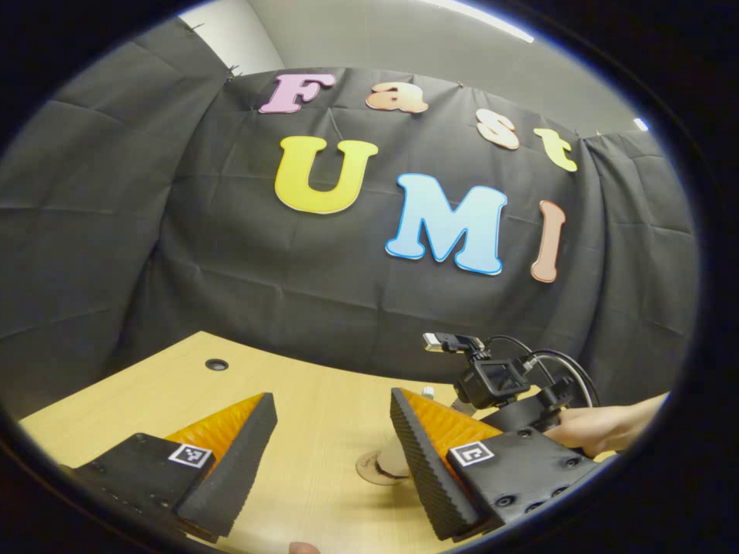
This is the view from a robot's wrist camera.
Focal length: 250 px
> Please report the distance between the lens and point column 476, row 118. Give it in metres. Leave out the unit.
0.804
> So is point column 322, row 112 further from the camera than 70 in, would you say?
No.
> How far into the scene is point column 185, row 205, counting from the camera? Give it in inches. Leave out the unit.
29.3
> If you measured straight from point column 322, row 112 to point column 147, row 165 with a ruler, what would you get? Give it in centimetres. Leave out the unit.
75.7
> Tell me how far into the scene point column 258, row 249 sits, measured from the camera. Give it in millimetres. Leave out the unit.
757
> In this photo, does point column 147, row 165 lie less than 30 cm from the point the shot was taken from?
No.
